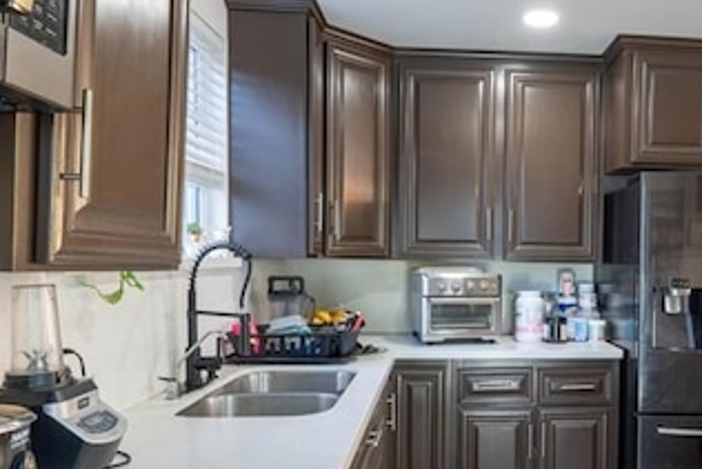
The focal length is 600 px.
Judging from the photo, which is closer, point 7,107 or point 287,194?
point 7,107

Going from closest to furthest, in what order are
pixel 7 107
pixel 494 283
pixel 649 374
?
1. pixel 7 107
2. pixel 649 374
3. pixel 494 283

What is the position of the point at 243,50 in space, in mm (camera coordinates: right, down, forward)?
(-399, -750, 2717)

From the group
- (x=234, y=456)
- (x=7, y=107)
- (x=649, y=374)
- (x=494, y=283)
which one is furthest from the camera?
(x=494, y=283)

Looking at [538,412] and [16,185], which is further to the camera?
[538,412]

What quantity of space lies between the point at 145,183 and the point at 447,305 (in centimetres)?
196

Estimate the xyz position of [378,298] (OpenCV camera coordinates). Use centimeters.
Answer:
(18, 37, 339)

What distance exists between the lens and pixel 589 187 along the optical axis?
2945 mm

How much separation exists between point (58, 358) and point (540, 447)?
2.08m

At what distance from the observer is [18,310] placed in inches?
53.6

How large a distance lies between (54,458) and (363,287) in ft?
7.41

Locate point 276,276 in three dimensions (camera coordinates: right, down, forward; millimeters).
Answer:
(-339, 226, 3244)

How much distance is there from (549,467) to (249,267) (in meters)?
1.65

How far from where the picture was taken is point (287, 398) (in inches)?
83.5

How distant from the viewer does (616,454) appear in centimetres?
259

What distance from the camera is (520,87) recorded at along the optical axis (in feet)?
9.94

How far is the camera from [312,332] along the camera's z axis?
2.55 metres

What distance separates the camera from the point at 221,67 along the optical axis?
271cm

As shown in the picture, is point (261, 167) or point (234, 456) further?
point (261, 167)

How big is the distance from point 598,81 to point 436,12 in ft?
3.18

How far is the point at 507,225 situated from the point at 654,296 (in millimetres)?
851

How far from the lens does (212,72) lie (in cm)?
266

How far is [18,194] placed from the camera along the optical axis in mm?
967
